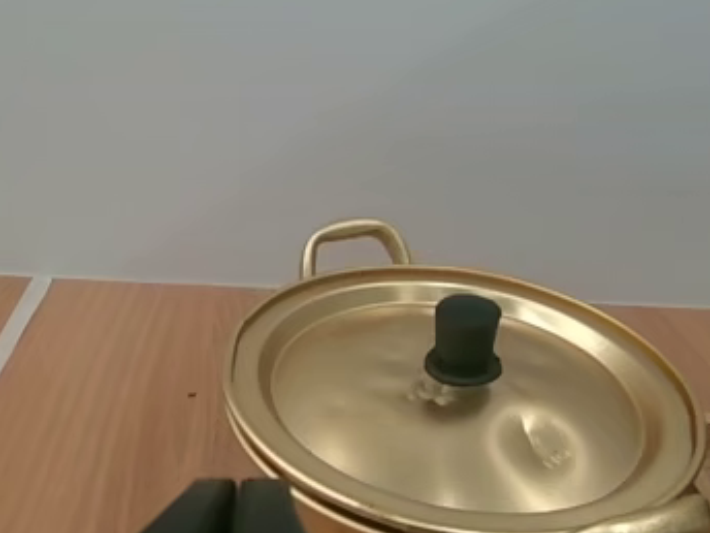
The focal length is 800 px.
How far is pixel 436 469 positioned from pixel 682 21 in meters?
0.31

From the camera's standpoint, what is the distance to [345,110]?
1.486ft

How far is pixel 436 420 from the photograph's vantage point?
264mm

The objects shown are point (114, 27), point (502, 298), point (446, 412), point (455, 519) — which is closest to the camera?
point (455, 519)

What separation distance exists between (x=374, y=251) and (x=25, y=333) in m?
0.21

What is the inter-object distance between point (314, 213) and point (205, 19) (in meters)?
0.12

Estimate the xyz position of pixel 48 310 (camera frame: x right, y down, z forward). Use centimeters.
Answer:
(-17.7, 2.6, 45.5)

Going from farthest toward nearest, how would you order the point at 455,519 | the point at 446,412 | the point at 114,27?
the point at 114,27 > the point at 446,412 > the point at 455,519

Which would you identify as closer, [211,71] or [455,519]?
[455,519]

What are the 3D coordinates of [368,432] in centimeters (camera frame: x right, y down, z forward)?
(0.4, 5.4, 26.0)

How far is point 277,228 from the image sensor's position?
0.48 meters

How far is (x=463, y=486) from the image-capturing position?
0.786ft

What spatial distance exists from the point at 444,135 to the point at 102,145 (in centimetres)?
19.5

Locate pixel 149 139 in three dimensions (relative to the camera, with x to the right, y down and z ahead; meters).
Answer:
(-0.117, -0.072, 0.455)

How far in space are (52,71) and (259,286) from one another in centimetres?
17.1

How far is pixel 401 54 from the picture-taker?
1.445ft

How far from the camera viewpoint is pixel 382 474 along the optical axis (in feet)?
0.80

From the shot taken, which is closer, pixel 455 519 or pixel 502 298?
pixel 455 519

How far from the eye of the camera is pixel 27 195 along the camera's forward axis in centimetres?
46.7

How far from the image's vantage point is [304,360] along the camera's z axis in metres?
0.30

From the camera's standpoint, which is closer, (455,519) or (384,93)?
(455,519)

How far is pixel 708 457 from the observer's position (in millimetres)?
366
